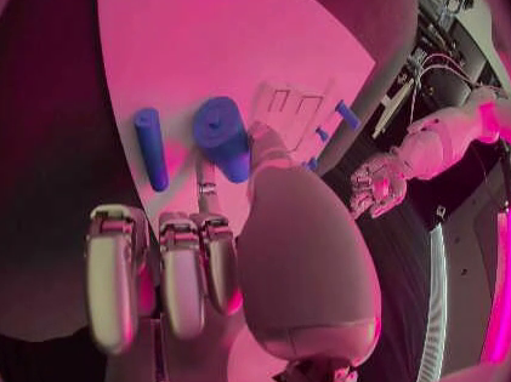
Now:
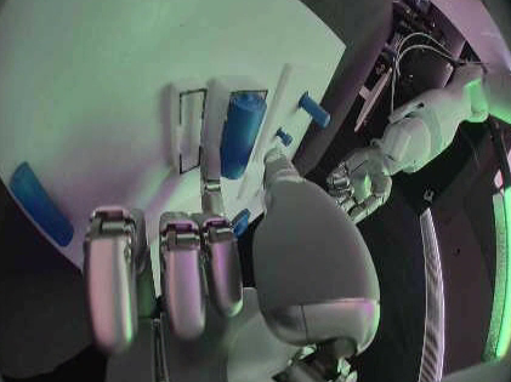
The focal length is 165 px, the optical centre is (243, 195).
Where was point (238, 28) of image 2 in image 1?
[308, 49]
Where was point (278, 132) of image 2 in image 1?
[318, 130]
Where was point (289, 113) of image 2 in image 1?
[327, 115]
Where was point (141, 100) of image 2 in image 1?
[243, 88]
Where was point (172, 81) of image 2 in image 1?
[264, 80]
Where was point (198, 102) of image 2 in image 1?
[280, 99]
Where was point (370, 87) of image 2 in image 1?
[392, 96]
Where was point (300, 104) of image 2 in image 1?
[336, 109]
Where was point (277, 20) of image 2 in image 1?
[331, 44]
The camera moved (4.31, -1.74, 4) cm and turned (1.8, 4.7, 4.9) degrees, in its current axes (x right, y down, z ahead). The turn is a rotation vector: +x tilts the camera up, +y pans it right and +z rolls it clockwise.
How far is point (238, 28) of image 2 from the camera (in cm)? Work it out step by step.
Same point in image 1: (308, 49)
Lens distortion: too large to triangulate
Estimated depth ≈ 8.9 cm
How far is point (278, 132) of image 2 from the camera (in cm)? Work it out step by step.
Same point in image 1: (318, 130)
Lens distortion: too large to triangulate
Estimated depth ≈ 20.5 cm
